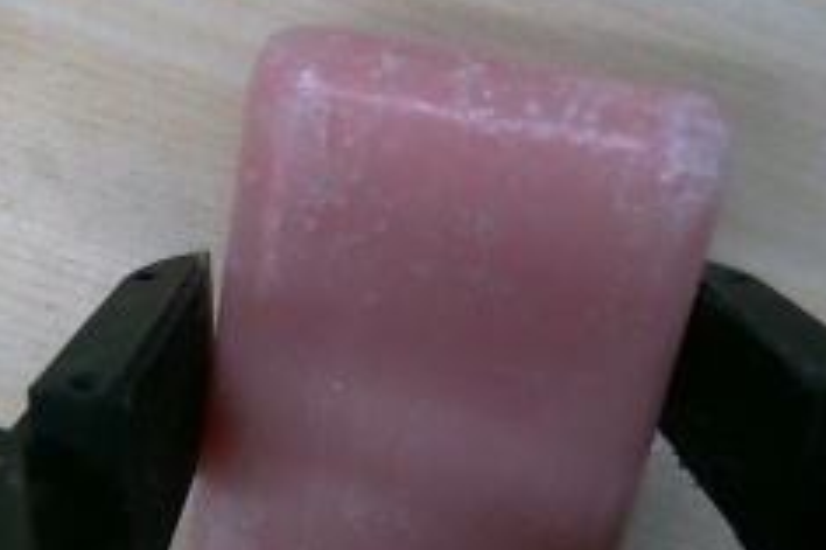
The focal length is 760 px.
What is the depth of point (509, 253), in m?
0.071
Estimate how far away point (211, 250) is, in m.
0.113
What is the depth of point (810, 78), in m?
0.100
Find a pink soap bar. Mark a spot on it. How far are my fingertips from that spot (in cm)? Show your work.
Where the fingertips would meet: pixel (426, 303), depth ≈ 11.2 cm
Pink soap bar: pixel (477, 201), depth ≈ 7.0 cm
Forward = object depth − fingertip depth = 7.0 − 11.2 = -4.2 cm
Right of the fingertips ≈ 0.1 cm
Down from the fingertips ≈ -1.2 cm
Total distance = √(forward² + right² + down²) = √((-4.2)² + 0.1² + (-1.2)²) = 4.4 cm
